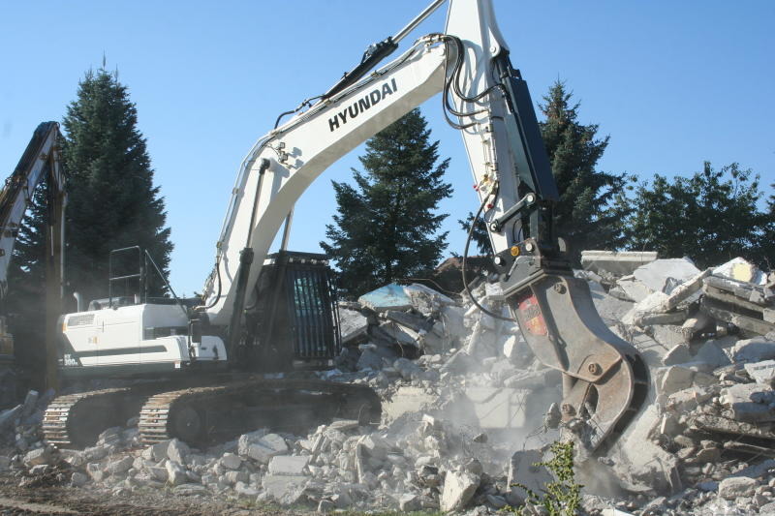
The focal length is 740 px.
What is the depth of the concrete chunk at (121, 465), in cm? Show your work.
Opposite edges: (106, 470), (133, 459)
Physical size ≈ 32.9 cm
Size in the image = √((133 - 106)² + (470 - 459)²) = 29 px
Distance from the camera = focal length × physical size / size in the image = 740 × 32.9 / 29 = 839.5 cm
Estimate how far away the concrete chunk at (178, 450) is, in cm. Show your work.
Opposite edges: (167, 448), (189, 459)
Physical size ≈ 28.6 cm
Size in the image = √((189 - 167)² + (459 - 448)²) = 25 px
Distance from the camera = focal length × physical size / size in the image = 740 × 28.6 / 25 = 846.6 cm
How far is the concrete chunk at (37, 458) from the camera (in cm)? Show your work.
Opposite edges: (23, 458), (50, 454)
Physical size ≈ 34.2 cm
Size in the image = √((50 - 23)² + (458 - 454)²) = 27 px
Distance from the camera = focal length × physical size / size in the image = 740 × 34.2 / 27 = 937.3 cm
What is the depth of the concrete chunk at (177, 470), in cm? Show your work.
Opposite edges: (174, 460), (174, 485)
Physical size ≈ 26.1 cm
Size in the image = 485 - 460 = 25 px
Distance from the camera = focal length × physical size / size in the image = 740 × 26.1 / 25 = 772.6 cm
